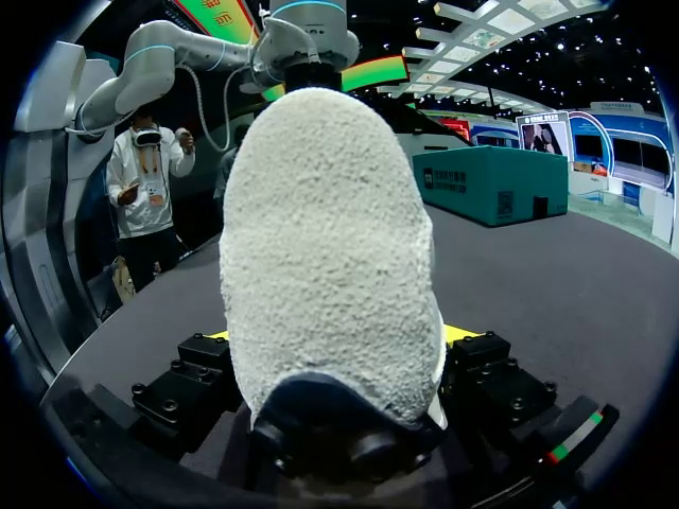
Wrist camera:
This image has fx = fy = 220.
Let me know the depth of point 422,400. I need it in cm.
About 5.0cm.

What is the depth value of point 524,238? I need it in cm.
About 26.4cm.

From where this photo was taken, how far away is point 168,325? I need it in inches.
About 6.9in.

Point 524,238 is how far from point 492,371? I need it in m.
About 0.313m.

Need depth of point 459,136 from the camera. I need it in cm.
About 245.3cm.

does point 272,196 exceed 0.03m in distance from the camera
Yep.

